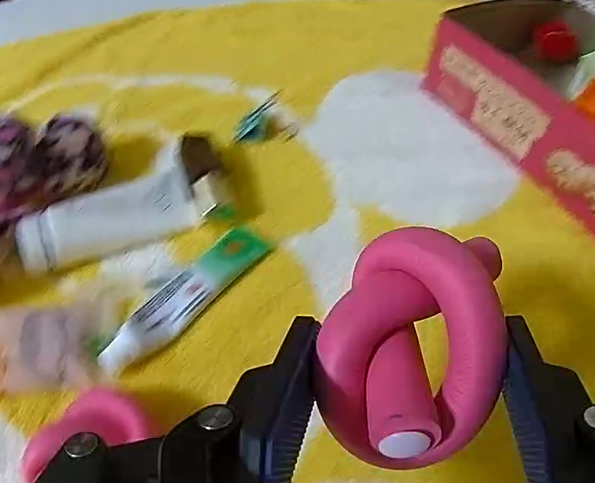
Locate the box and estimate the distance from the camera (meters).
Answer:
[554, 158], 0.240 meters

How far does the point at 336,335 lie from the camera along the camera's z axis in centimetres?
10.2

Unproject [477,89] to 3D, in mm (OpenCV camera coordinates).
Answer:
(113, -98, 272)

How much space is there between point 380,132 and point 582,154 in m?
0.125

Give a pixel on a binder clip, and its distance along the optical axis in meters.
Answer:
[256, 127], 0.277 meters

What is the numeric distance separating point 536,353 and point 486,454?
0.330ft

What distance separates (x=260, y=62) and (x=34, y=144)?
18.3 centimetres

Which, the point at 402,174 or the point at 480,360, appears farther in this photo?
the point at 402,174

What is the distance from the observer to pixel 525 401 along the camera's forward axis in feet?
0.259

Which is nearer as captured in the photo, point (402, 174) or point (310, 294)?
point (310, 294)

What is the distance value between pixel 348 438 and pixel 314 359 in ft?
0.068

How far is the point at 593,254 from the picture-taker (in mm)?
225

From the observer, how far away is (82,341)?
0.188m

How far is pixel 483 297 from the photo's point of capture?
0.307 feet

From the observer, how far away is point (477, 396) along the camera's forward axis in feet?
0.307

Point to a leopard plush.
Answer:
(36, 158)

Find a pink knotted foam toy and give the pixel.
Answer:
(413, 324)

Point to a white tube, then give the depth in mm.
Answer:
(112, 218), 224 mm

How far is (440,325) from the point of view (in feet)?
0.667

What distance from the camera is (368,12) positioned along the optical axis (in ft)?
1.299

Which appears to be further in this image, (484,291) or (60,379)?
(60,379)

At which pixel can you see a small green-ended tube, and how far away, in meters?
(188,295), 0.206 meters

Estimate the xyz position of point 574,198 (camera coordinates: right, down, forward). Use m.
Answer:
(0.159, -0.024, 0.237)
